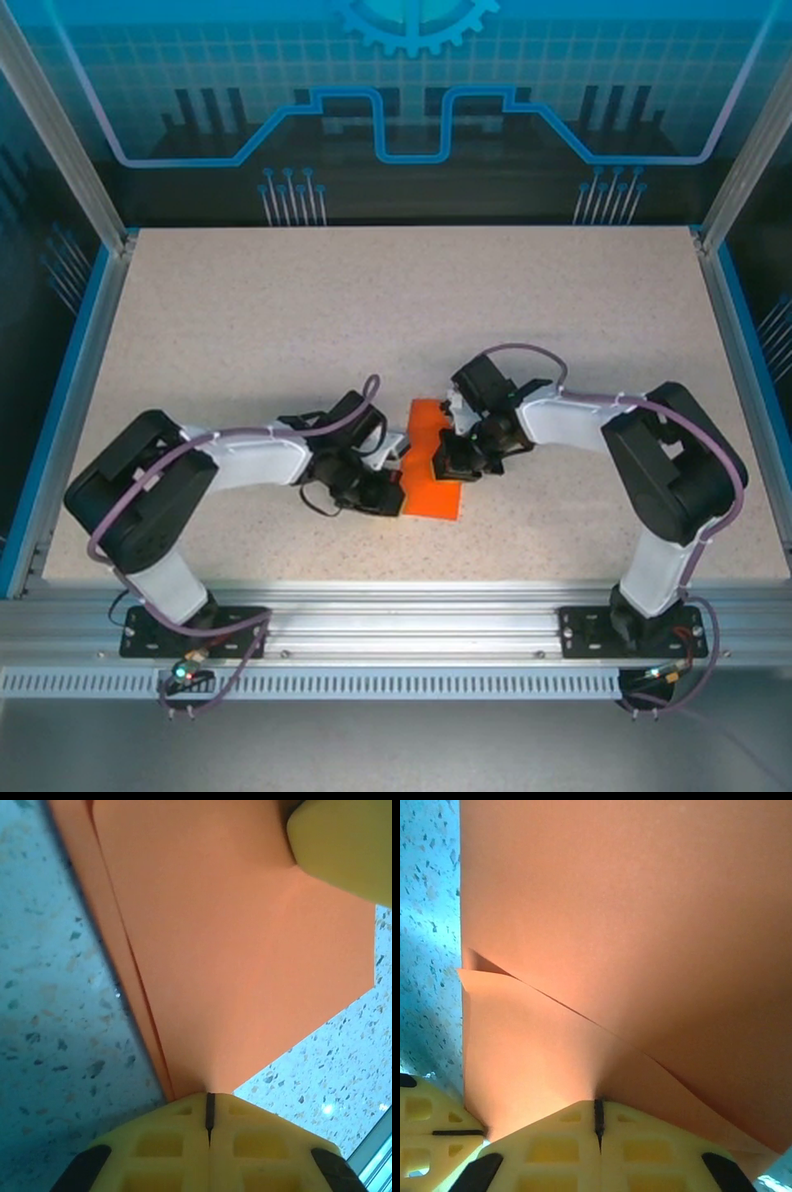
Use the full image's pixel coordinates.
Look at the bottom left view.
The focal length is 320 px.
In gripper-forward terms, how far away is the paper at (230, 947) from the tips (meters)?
Still 0.012 m.
